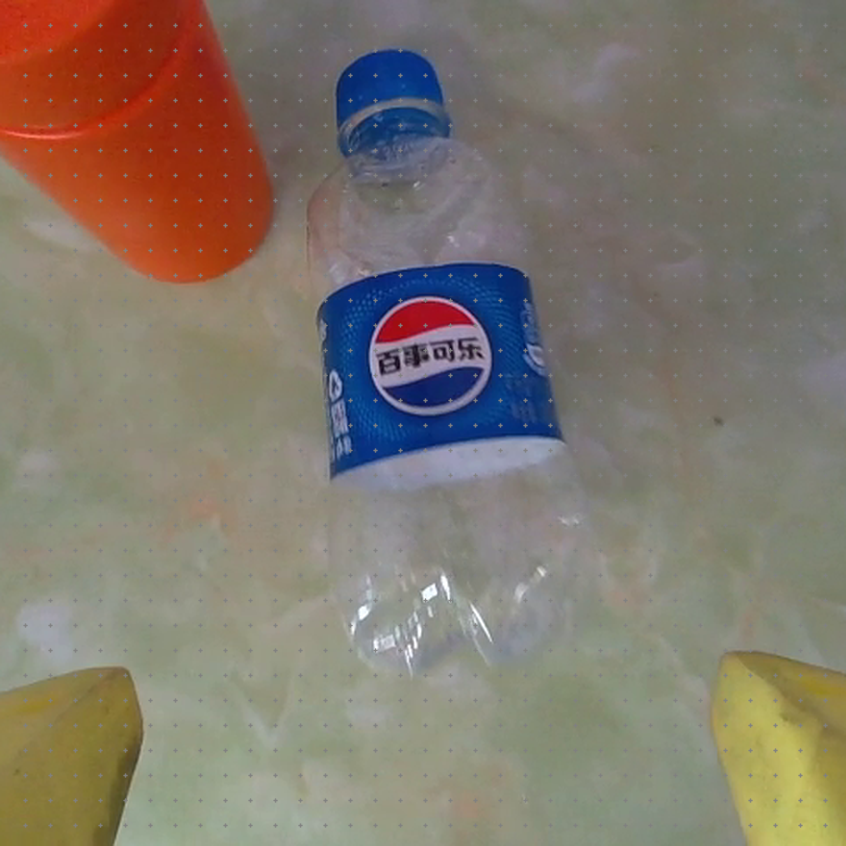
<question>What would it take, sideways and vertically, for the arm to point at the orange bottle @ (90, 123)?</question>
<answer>0.059 m left, 0.070 m up</answer>
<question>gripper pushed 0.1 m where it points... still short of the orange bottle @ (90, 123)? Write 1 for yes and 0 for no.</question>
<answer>0</answer>
